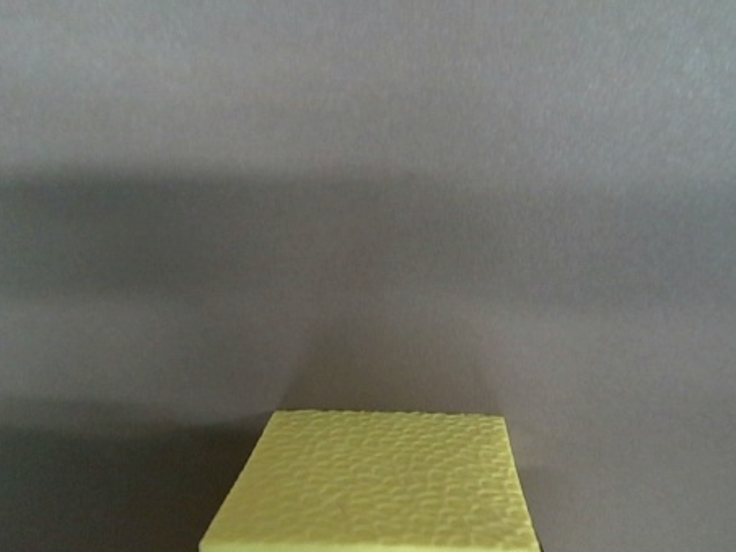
Depth-wise, of the surface at (93, 308) and the small matte yellow foam cube at (372, 549), the nearer is the small matte yellow foam cube at (372, 549).
The z-distance from the camera to the surface at (168, 196) is sixteen centimetres.
The distance separating the small matte yellow foam cube at (372, 549) and the surface at (368, 134) is roughly nine centimetres.
distance from the surface at (484, 337) to the surface at (5, 75) is roughly thirteen centimetres
The distance between the lens and the surface at (368, 134) is fifteen centimetres.
In camera coordinates, the surface at (359, 246) has a depth of sixteen centimetres.
The surface at (168, 196) and the surface at (93, 308) are four centimetres apart.
